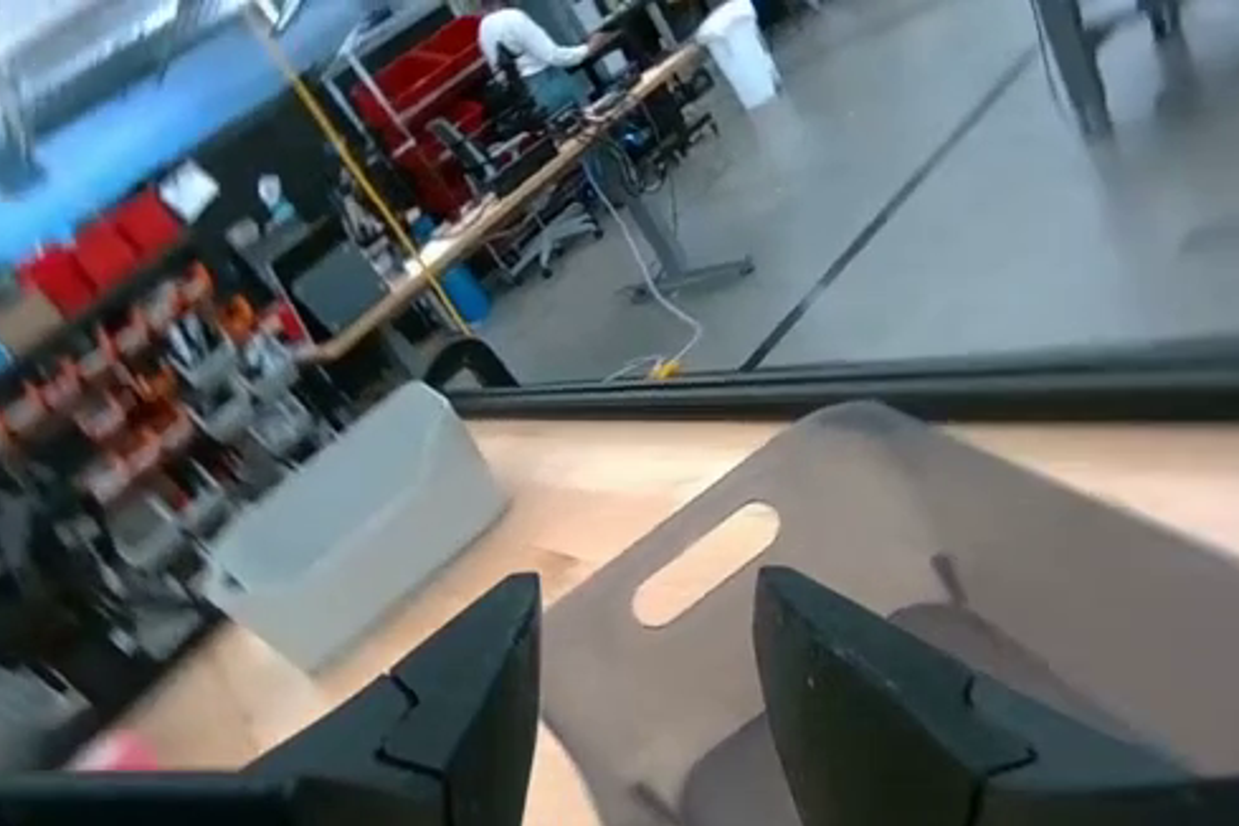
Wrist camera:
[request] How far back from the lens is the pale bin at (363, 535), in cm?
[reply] 50.9 cm
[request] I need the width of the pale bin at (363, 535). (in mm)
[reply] 184 mm
